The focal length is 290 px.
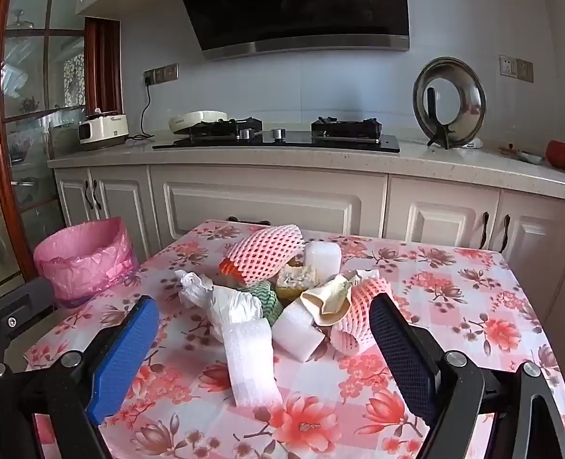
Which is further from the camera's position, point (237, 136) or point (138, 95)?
point (138, 95)

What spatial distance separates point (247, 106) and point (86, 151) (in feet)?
2.916

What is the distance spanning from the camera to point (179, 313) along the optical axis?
445 millimetres

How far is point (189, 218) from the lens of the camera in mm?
914

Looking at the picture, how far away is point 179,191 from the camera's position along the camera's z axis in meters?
0.887

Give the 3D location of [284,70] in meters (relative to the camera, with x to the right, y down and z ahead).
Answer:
(0.018, -0.701, 1.163)

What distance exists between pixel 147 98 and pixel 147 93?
0.029 metres

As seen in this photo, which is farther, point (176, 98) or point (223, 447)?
point (176, 98)

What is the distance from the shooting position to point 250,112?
129.7cm

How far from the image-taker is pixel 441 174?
0.577m

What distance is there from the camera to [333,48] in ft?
3.433

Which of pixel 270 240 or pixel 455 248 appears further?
pixel 455 248

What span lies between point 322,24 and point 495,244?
3.149ft

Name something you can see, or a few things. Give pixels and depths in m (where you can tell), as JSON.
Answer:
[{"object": "green net", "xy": [267, 295]}, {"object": "large pink foam net", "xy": [265, 252]}, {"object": "pink liner", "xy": [86, 257], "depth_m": 0.460}, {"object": "floral table", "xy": [310, 431], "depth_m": 0.259}, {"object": "smaller pink net", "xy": [357, 316]}]

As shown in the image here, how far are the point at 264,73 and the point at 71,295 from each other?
1168mm

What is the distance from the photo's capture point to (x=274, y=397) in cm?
30.0

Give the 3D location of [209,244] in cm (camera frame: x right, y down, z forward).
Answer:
(-17.3, 3.7, 68.5)

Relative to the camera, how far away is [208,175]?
2.696 feet
